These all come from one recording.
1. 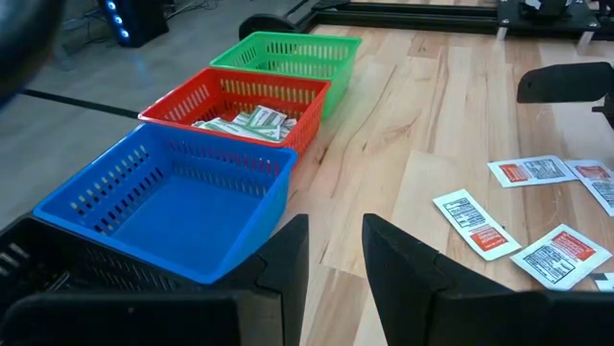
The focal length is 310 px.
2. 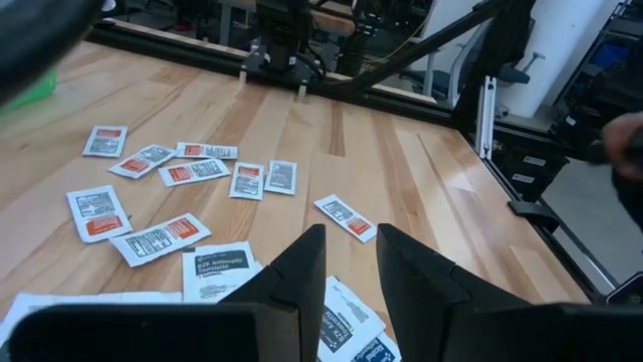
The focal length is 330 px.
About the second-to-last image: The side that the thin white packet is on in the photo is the right.
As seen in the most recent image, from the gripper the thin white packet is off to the left.
